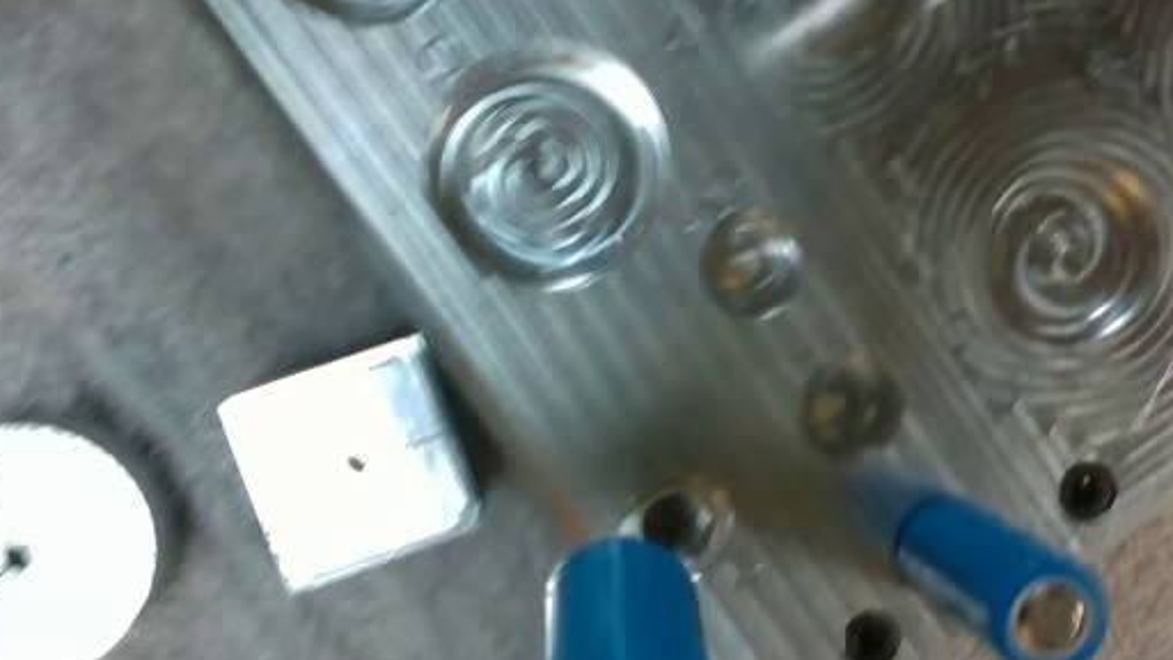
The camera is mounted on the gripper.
<question>Which side edge of the image is the metal fixture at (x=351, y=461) close to, left or right?</question>
<answer>left</answer>
<question>Would turning the camera left reduce the error in centring the metal fixture?</question>
<answer>yes</answer>
